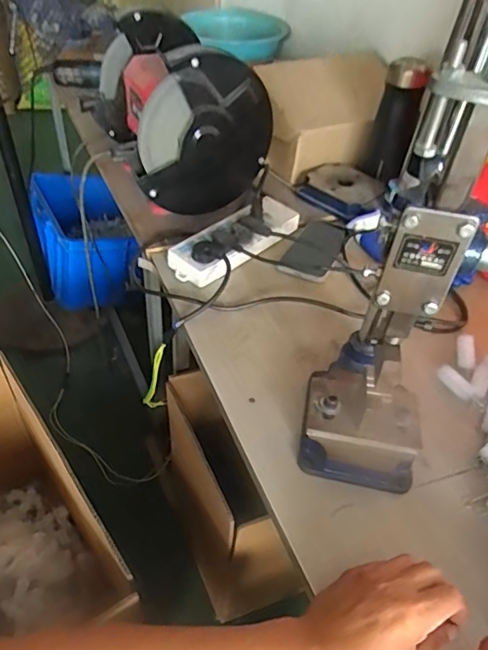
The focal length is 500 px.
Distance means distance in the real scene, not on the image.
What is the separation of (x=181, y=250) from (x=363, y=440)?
0.417m

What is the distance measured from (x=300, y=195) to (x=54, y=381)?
1041 mm

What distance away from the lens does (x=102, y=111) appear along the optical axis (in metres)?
1.005

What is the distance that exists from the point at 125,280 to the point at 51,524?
2.853 feet

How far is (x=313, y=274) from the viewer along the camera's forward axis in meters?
0.797

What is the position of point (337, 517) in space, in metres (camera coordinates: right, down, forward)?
(0.094, 0.196, 0.491)

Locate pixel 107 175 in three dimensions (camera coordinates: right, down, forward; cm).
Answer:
(-26.8, -28.6, 100.4)

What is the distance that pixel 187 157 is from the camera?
823 millimetres

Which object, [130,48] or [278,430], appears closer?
[278,430]

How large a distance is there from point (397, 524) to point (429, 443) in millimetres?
114

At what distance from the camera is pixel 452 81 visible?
34.1 centimetres

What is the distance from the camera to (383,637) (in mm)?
349

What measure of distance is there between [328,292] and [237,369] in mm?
227

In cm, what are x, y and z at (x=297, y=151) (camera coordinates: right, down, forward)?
(9.6, -31.4, 99.0)

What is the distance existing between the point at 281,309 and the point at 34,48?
158.2 cm

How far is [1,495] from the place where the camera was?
114.3cm

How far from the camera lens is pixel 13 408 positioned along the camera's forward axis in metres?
1.010

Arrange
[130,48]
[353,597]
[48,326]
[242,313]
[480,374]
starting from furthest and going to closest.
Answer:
[48,326] → [130,48] → [242,313] → [480,374] → [353,597]

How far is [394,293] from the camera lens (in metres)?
0.426

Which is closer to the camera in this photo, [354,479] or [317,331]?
[354,479]

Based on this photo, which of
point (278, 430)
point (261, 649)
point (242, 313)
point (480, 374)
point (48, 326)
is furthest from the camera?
point (48, 326)

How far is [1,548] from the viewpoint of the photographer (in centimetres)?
87.4

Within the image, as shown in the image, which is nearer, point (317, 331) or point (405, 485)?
point (405, 485)
